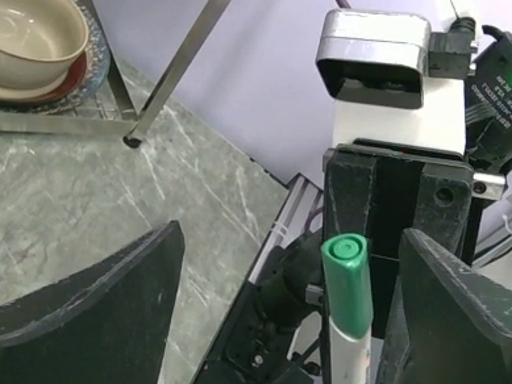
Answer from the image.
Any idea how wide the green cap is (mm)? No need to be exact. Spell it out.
Twelve millimetres

